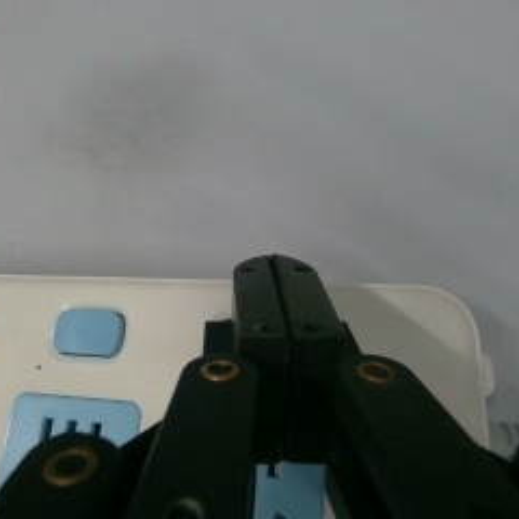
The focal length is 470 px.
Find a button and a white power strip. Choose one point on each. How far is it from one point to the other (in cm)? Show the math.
Button: pixel (89, 329), depth ≈ 12.0 cm
White power strip: pixel (411, 323), depth ≈ 10.5 cm
Gap in the image plane ≈ 7.6 cm
Depth gap = 12.0 - 10.5 = 1.5 cm
Straight-line distance = sqrt(gap in the image plane^2 + depth gap^2) = sqrt(7.6^2 + 1.5^2) = 7.7 cm
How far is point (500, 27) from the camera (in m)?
0.157
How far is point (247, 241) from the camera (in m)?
0.150
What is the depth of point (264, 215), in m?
0.151
